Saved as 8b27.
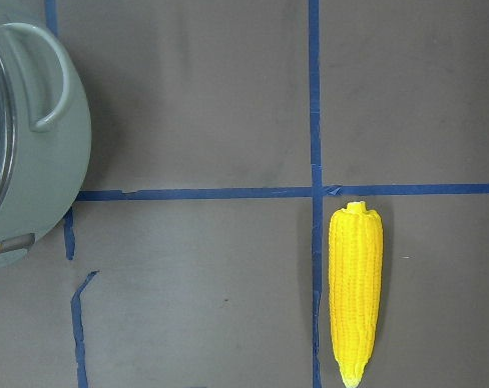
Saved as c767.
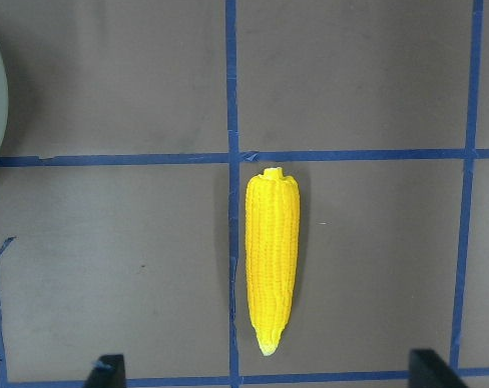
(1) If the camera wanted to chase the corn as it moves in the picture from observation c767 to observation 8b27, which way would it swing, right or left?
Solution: right
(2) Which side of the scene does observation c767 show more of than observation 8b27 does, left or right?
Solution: right
